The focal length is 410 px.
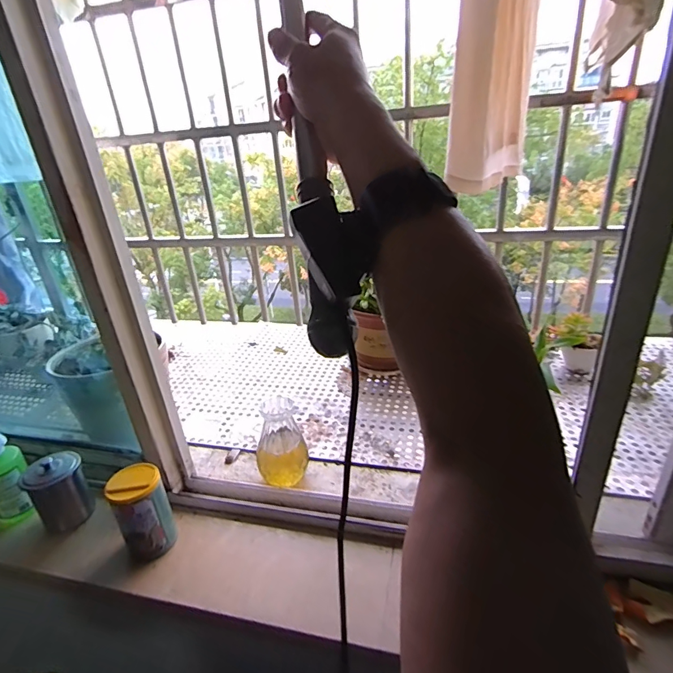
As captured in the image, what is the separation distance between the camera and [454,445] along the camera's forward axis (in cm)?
20.8

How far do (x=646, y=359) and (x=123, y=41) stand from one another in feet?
5.115

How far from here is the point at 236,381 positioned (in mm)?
1087

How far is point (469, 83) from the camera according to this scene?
0.578 m

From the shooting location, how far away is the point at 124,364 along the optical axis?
555 mm

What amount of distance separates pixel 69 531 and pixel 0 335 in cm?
88.6

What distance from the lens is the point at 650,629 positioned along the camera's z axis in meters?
0.438

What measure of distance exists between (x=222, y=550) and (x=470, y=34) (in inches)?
30.77

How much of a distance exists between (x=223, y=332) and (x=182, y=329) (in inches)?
6.96

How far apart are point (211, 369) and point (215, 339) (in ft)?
0.734

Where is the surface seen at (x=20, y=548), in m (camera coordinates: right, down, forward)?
(-0.458, 0.307, 0.599)

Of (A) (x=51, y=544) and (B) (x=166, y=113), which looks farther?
(B) (x=166, y=113)

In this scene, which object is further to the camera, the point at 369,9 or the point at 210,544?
the point at 369,9

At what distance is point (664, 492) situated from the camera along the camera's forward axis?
497mm

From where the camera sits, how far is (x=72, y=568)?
562 mm

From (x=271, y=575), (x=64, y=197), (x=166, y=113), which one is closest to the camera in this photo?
(x=64, y=197)

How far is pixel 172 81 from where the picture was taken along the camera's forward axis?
1.168 metres

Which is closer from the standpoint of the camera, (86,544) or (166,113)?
(86,544)

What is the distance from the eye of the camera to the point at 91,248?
1.632 feet

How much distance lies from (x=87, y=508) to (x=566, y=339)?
0.774 meters

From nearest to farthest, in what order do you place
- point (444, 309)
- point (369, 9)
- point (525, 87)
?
point (444, 309) → point (525, 87) → point (369, 9)

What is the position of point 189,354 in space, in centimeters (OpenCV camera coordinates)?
(-44.5, 5.4, 125.5)

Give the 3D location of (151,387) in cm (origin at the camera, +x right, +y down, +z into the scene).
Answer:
(-26.6, 7.4, 59.5)
